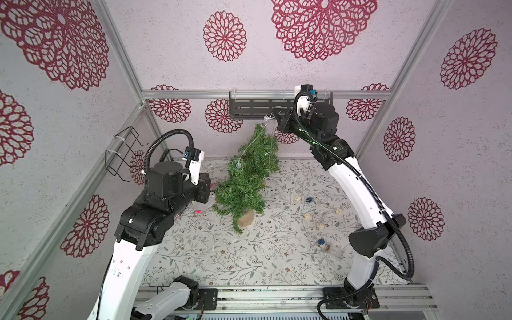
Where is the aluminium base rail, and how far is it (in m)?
(299, 300), 0.763 m
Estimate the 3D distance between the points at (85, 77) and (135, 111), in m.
0.266
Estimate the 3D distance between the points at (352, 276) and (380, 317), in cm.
25.2
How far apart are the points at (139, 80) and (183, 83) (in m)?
0.196
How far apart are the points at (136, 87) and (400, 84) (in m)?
1.193
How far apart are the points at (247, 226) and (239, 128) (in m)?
0.541
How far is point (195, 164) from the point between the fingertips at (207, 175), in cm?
11.0
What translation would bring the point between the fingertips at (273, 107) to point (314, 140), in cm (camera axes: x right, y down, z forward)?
10.6, 12.8, -10.2
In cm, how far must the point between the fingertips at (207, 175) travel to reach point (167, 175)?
22.2
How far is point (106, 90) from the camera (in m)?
0.746
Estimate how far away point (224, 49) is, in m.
0.814
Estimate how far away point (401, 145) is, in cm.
92.0
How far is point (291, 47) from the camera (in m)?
0.809
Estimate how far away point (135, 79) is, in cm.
87.9
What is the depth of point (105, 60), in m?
0.745
